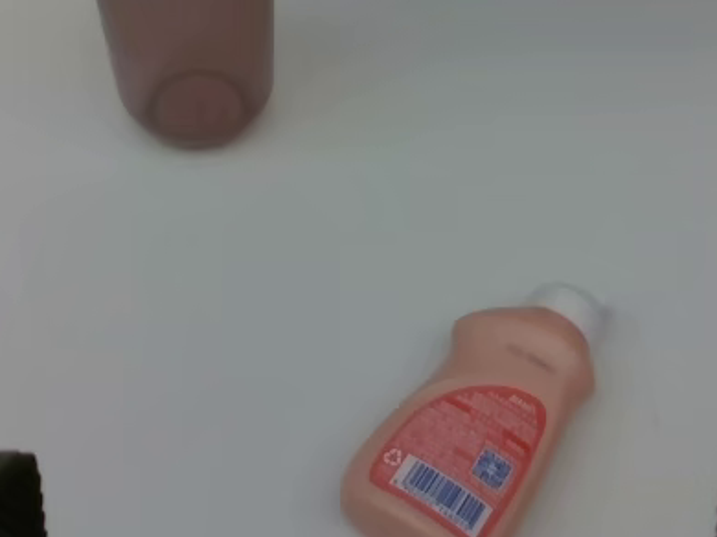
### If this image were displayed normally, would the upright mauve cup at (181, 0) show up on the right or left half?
Left.

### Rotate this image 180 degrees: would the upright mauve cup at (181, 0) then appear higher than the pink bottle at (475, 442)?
No.

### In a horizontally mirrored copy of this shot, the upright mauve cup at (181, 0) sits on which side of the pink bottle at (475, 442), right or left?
Right.

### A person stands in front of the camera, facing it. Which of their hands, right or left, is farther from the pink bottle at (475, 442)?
Right.

